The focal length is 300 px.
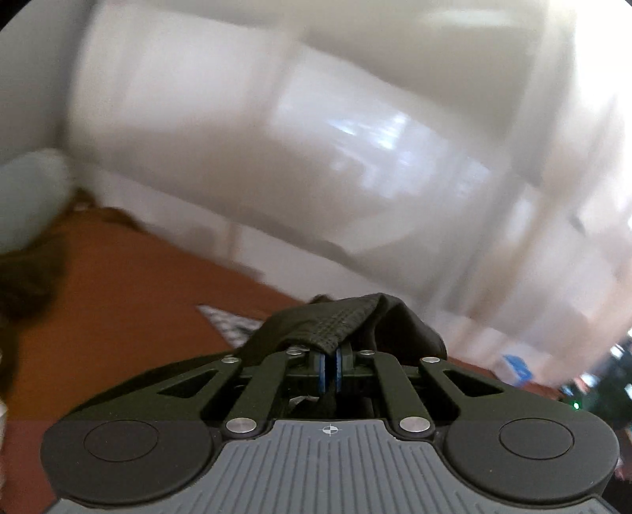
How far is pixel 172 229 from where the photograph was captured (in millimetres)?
623

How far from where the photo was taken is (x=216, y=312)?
516mm

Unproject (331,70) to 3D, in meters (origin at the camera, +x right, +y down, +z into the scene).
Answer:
(0.004, -0.351, 0.429)

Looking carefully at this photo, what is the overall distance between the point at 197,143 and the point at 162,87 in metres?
0.159

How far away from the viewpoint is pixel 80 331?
0.321 m

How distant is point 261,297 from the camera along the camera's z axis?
1.999 feet

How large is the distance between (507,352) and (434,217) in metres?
0.547

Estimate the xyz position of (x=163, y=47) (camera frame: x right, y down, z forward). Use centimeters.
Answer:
(-34.3, -46.0, 40.0)

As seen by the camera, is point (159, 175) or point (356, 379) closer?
point (356, 379)

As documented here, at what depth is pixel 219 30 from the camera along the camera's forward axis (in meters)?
0.388

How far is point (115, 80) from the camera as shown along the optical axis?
429 mm

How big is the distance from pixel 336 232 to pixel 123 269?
0.439 m

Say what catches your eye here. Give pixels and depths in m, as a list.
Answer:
- brown bed sheet (130, 301): 0.424 m

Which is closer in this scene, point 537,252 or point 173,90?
point 173,90

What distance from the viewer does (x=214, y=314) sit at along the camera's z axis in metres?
0.509

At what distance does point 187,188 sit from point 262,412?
2.045 feet

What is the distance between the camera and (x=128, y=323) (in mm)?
388

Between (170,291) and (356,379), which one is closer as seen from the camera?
(356,379)
